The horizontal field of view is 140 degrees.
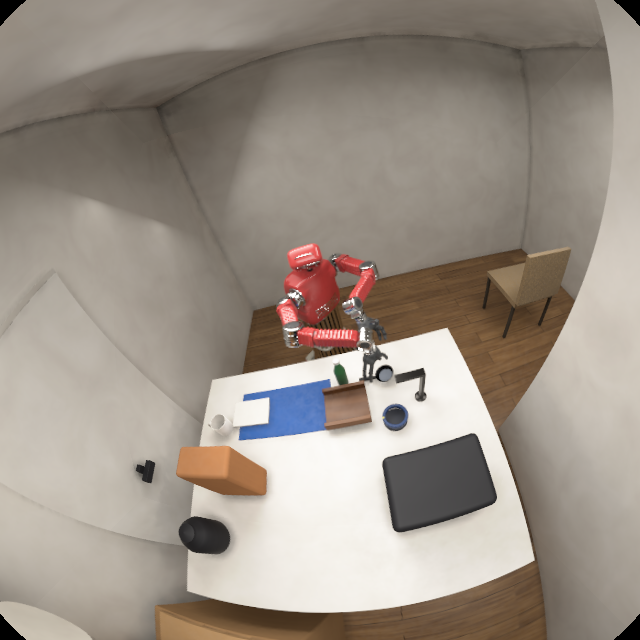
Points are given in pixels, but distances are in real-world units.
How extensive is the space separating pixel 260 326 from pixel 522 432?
2.901 m

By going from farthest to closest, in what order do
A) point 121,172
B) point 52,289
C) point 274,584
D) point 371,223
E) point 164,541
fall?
1. point 371,223
2. point 121,172
3. point 164,541
4. point 52,289
5. point 274,584

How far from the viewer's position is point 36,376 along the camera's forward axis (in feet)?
1.914

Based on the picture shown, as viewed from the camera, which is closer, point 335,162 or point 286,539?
point 286,539

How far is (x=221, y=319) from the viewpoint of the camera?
252.4cm

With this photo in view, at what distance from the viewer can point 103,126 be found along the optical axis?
1.016 m

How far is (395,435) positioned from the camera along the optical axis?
1086 millimetres

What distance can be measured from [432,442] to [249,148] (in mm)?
2726

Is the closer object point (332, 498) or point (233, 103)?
point (332, 498)

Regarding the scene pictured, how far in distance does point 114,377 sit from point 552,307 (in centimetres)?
385.6

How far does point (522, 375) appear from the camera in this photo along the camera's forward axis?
70.24 inches

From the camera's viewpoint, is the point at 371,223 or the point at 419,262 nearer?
the point at 371,223

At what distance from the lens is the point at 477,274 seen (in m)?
2.830

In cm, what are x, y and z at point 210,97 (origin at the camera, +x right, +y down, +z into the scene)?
(-102.6, -208.4, 167.3)

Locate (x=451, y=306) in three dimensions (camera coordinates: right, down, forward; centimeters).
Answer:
(142.4, -14.6, 259.2)

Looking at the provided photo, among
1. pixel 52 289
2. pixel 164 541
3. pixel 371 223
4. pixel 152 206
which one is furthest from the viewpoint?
pixel 371 223

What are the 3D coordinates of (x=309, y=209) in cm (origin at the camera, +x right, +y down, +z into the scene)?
(-11.1, -116.4, 259.2)

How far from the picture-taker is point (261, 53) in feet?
4.442

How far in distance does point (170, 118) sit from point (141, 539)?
331.5 cm

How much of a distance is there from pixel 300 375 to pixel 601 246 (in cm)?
157.0

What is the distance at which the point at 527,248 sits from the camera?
280.4cm

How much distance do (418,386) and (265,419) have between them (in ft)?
2.666

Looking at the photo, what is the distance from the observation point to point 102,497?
0.691 metres
